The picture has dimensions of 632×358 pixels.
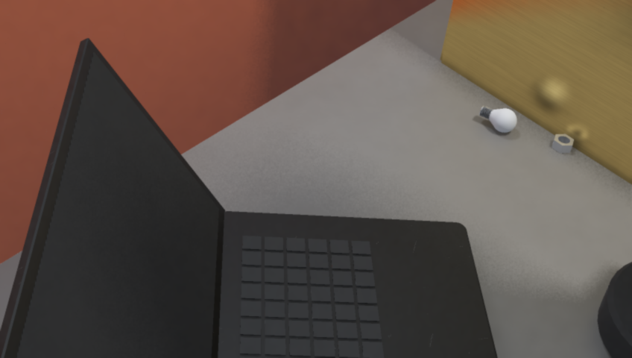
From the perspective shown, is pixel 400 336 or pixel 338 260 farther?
pixel 338 260

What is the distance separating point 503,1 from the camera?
0.990m

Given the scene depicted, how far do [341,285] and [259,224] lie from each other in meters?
0.098

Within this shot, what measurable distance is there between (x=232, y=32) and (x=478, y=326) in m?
0.632

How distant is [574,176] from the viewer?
952 millimetres

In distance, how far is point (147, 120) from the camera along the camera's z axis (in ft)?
2.498

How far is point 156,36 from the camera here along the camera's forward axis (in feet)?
3.732

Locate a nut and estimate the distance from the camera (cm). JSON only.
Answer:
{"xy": [563, 143], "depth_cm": 97.6}

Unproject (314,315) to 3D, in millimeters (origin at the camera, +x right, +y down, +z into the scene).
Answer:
(-1, 109, 754)

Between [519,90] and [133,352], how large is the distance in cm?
57.3

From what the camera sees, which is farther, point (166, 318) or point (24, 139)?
point (24, 139)

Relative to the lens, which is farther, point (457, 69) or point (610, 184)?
point (457, 69)

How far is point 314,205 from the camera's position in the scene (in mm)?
877

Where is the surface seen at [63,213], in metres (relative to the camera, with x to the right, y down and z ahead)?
(-0.158, 0.022, 0.591)

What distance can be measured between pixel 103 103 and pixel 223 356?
210mm

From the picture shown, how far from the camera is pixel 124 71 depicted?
3.676 ft

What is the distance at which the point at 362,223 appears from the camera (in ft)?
2.777

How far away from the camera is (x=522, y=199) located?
0.915m
